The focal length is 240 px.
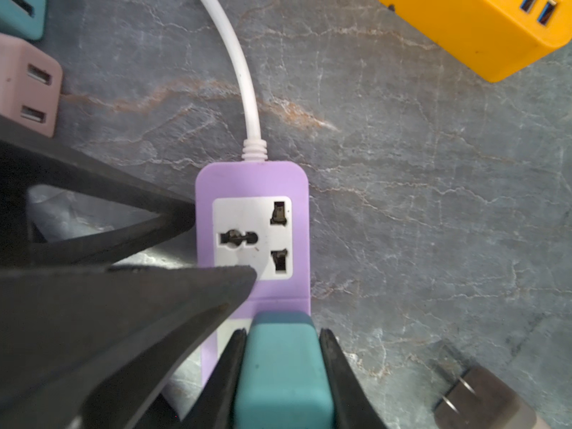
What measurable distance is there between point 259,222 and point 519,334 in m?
0.167

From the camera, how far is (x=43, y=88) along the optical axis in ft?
0.374

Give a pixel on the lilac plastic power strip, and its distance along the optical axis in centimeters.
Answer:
(253, 178), 10.2 centimeters

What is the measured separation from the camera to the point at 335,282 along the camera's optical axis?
5.47 inches

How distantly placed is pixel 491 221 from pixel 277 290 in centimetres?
12.9

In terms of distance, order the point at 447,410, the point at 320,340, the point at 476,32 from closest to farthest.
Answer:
1. the point at 320,340
2. the point at 476,32
3. the point at 447,410

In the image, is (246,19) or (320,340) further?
(246,19)

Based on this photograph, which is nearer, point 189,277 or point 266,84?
point 189,277

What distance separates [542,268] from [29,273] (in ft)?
0.720

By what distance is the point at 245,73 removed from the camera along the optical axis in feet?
0.390

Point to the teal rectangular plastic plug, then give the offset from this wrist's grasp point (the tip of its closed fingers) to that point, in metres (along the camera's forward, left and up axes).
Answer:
(282, 374), offset (-0.029, -0.002, 0.007)

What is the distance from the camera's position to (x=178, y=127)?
5.08 inches

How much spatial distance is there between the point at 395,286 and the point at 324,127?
0.093 metres

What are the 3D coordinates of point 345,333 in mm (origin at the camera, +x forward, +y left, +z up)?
(141, -34, -64)

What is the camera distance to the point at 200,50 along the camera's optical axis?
5.00 inches

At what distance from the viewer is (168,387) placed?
0.138 m

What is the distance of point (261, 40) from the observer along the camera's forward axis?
0.128 metres

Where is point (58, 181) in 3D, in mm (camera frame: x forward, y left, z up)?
(76, 73, 10)

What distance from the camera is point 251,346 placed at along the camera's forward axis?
0.081 meters
